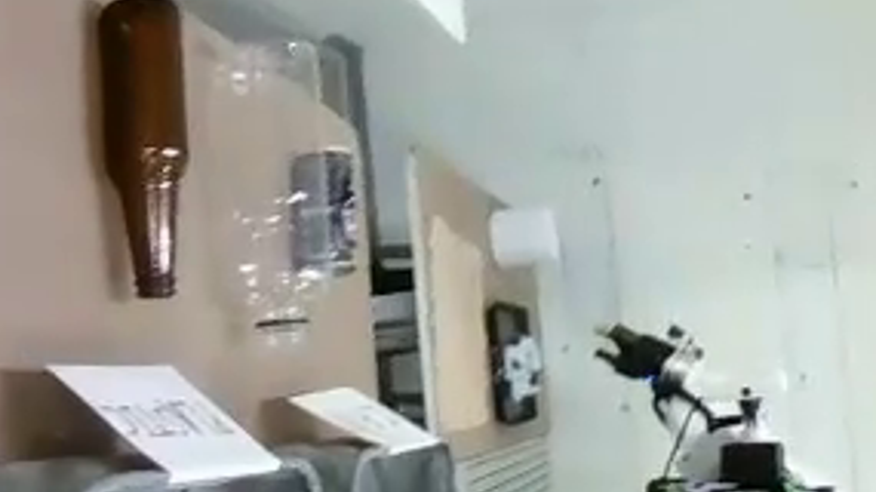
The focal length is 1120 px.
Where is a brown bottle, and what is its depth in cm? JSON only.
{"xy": [142, 75], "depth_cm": 68.4}
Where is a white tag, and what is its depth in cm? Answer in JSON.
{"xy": [185, 435], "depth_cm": 60.0}
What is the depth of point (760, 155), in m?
3.495
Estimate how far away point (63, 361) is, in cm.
62.9
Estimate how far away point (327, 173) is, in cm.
98.9
